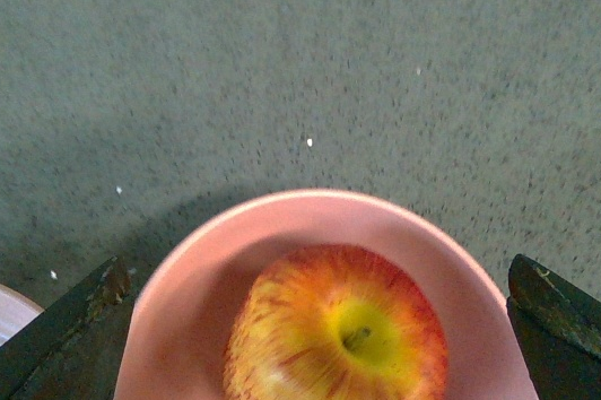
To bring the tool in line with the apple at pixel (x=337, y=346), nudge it right.
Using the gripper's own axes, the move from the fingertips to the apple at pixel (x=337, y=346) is 0.4 inches right, 1.8 inches down and 0.5 inches forward.
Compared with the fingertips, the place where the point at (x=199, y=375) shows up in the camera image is lower.
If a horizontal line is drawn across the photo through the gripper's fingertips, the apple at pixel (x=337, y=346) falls below it.
